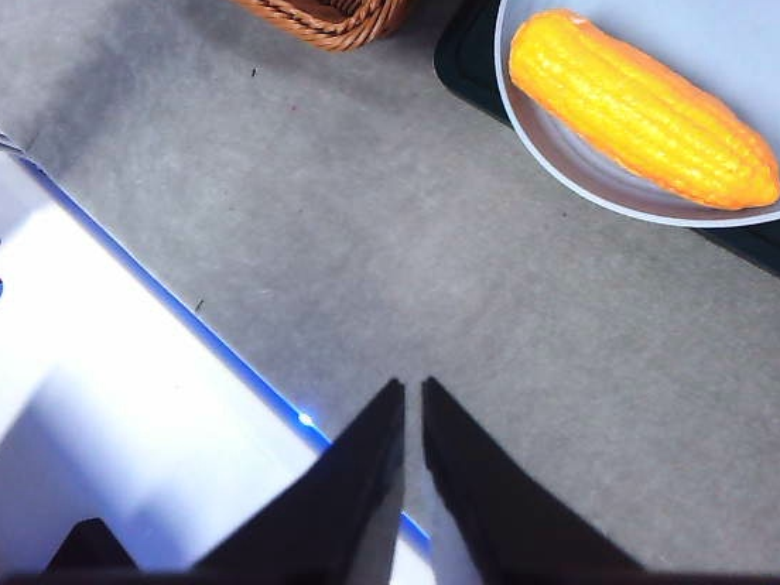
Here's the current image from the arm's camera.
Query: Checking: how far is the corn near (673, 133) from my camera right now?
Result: ~26.9 centimetres.
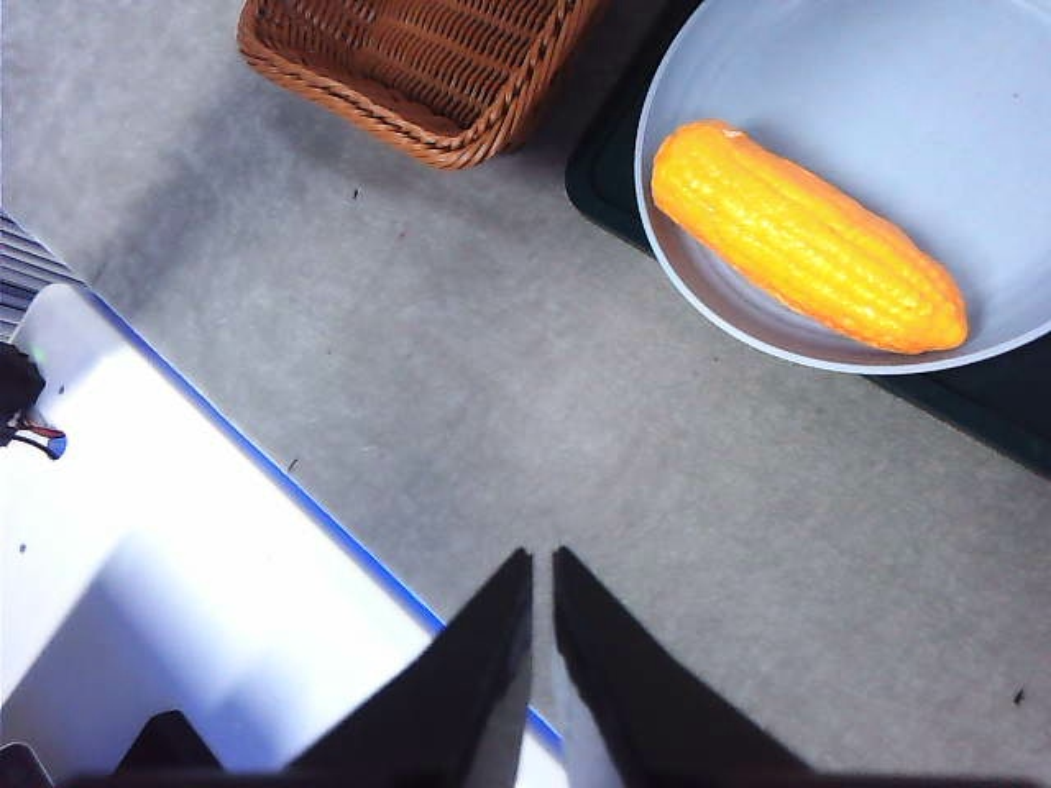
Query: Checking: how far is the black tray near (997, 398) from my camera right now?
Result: ~27.9 centimetres.
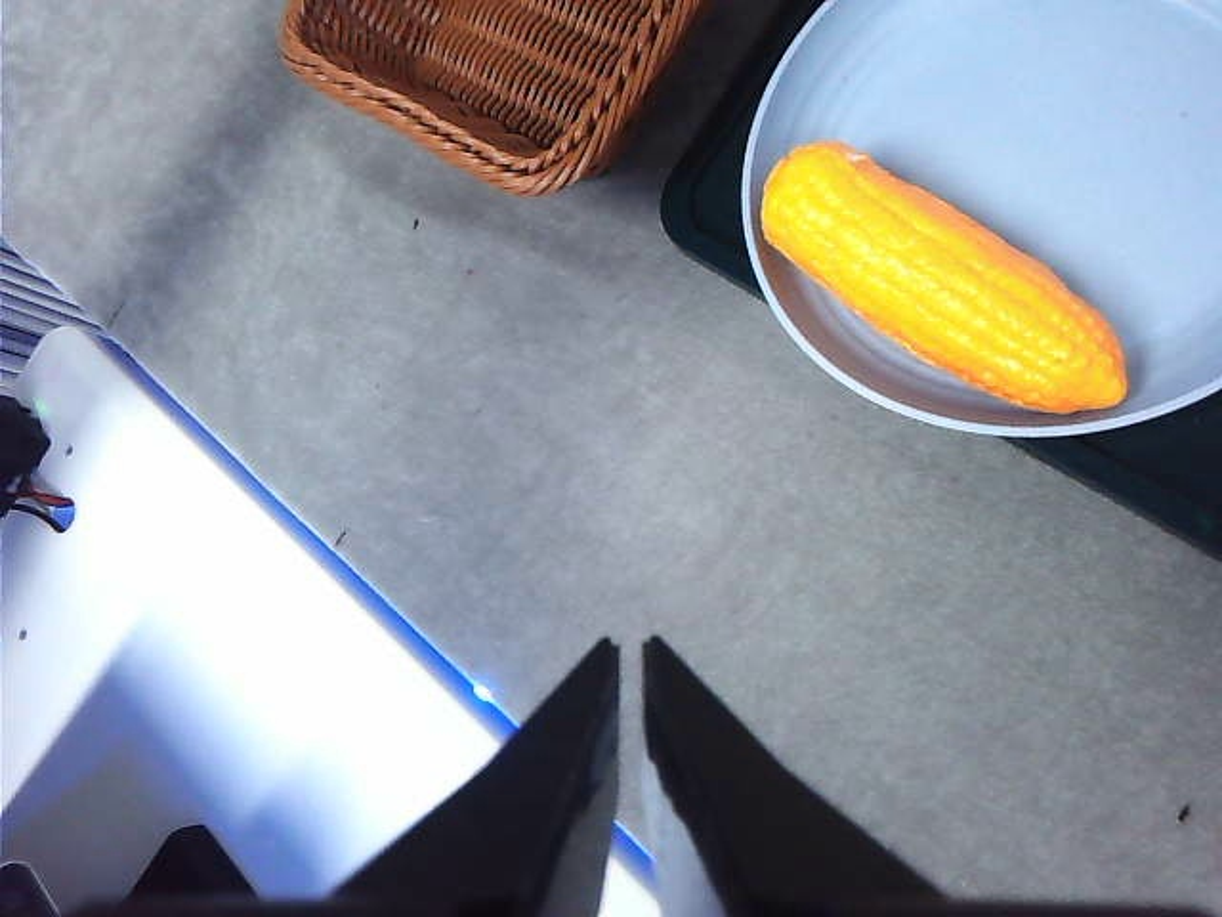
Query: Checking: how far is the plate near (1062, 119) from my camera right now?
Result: ~31.1 centimetres.
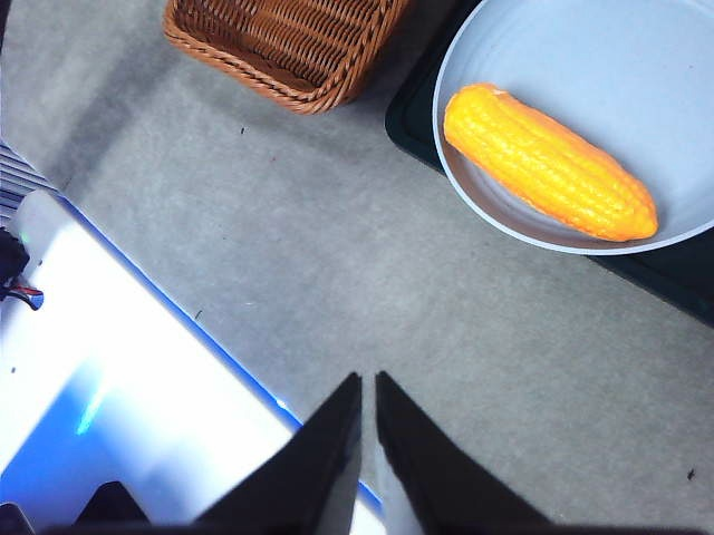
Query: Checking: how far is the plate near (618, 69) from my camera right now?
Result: ~31.1 centimetres.
